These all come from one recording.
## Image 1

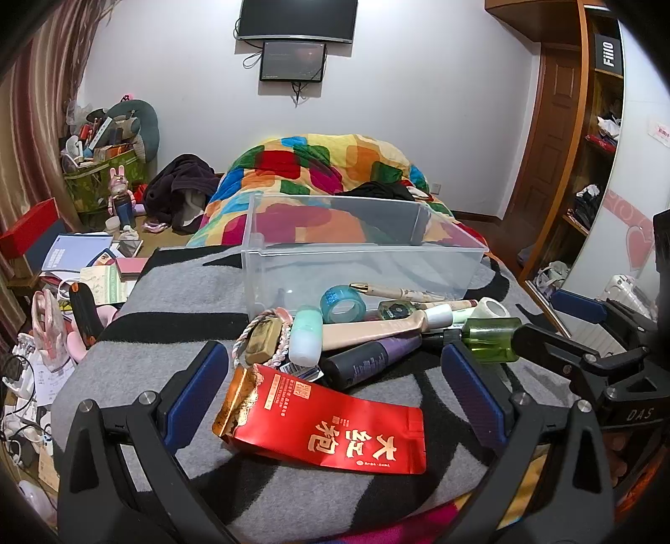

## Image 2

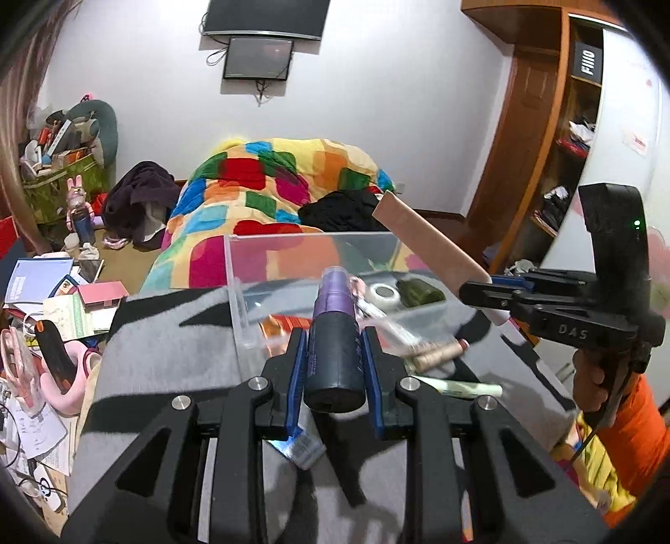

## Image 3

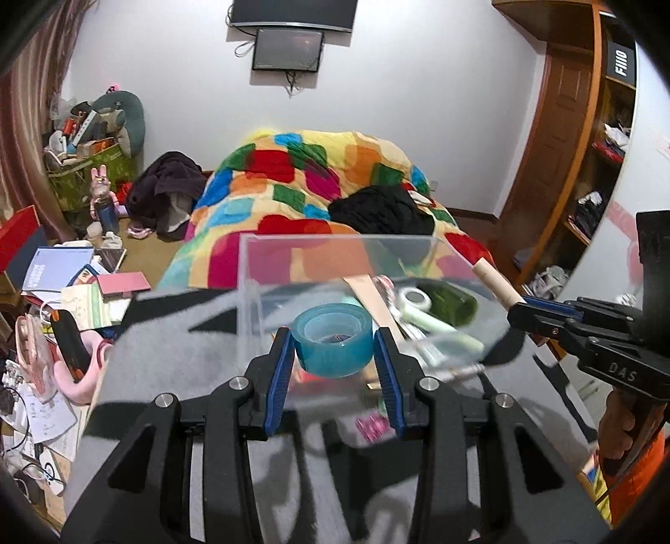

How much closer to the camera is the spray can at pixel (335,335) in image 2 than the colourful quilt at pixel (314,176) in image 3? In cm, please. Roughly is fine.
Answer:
68
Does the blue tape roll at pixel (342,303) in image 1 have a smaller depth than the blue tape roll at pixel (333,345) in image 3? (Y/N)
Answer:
N
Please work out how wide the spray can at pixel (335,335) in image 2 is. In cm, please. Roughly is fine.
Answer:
2
